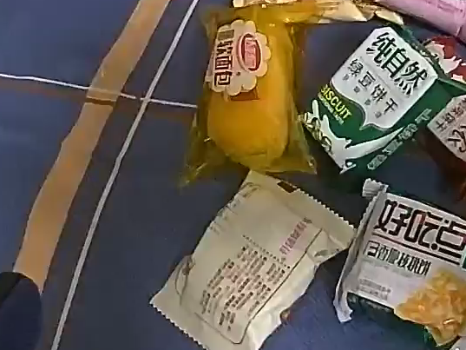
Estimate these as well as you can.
the white snack packet @ (253, 263) camera depth: 22.4 cm
approx. length of the white snack packet @ (253, 263): 8.4 cm
